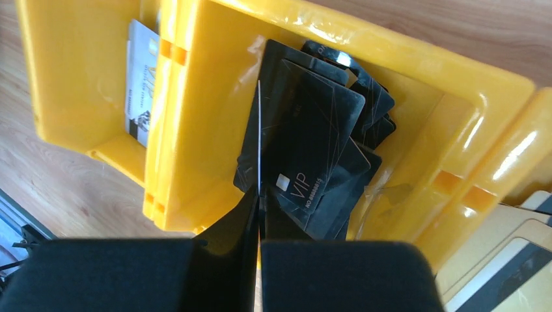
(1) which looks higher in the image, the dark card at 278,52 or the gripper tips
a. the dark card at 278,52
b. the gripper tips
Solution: a
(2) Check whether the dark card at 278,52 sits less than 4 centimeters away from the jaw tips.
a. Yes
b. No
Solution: b
